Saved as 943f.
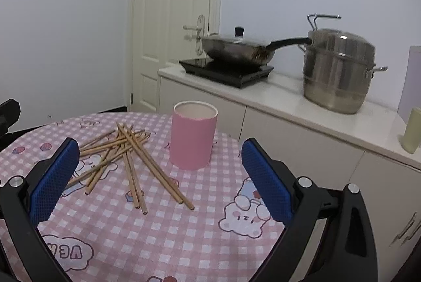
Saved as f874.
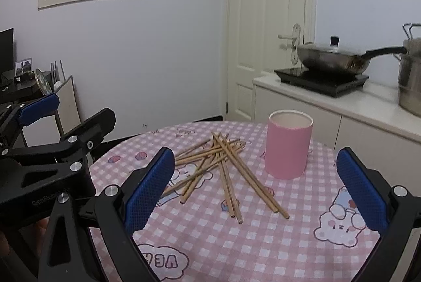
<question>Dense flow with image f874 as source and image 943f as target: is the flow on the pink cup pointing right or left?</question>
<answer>left</answer>
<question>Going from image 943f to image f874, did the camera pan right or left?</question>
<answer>left</answer>
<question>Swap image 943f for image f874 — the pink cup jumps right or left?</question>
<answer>right</answer>
